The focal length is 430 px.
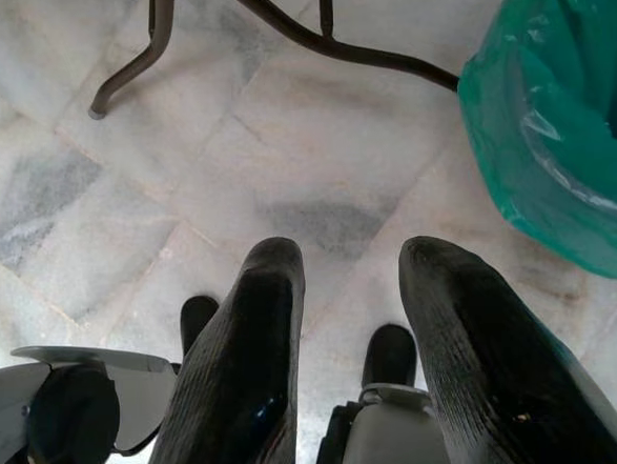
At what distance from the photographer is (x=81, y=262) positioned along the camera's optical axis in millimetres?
720

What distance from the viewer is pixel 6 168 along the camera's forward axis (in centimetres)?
77.3

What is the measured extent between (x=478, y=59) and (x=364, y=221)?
294 mm

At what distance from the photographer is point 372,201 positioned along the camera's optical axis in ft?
2.16

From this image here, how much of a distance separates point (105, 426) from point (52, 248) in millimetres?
511

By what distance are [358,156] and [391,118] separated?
79 mm

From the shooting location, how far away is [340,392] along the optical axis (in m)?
0.63

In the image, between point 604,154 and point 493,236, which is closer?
point 604,154

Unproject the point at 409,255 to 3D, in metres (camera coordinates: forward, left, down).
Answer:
(0.100, -0.024, 0.006)

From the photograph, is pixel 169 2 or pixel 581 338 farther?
pixel 581 338

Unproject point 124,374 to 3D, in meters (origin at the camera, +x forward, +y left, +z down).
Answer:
(0.369, 0.162, 0.125)

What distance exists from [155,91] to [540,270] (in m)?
0.69

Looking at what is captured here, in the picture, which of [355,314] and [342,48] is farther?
[355,314]

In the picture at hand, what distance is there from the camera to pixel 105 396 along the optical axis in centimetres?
33.7

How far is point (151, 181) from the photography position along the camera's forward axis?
0.72 metres

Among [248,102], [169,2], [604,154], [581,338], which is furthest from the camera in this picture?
[248,102]

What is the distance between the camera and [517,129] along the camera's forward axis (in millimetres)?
371

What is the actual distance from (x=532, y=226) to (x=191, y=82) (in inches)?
23.03

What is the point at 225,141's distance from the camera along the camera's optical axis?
705 mm

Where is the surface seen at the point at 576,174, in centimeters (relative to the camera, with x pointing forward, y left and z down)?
(35.0, -22.1, -4.8)

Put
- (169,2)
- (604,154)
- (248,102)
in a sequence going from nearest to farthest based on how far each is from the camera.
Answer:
(604,154) → (169,2) → (248,102)

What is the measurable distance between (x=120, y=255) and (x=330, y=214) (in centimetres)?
36.3

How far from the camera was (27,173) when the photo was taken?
0.76 m
